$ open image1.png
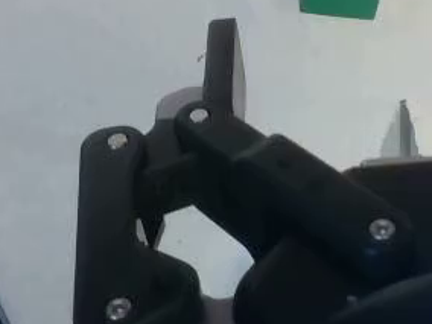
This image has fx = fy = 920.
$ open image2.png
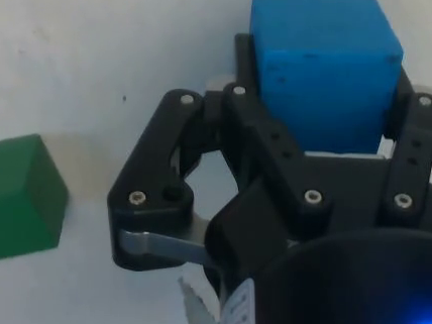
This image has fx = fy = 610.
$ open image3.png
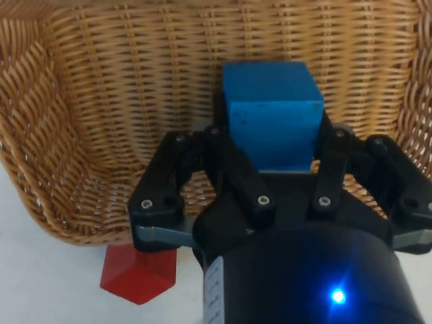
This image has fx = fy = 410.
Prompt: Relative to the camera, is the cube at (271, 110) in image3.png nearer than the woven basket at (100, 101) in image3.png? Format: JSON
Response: {"result": true}

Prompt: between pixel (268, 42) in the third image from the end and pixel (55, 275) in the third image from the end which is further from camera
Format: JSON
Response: {"result": "pixel (55, 275) in the third image from the end"}

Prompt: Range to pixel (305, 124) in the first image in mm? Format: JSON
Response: {"result_mm": 715}

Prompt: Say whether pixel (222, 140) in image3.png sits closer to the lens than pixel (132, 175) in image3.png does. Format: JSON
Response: {"result": true}

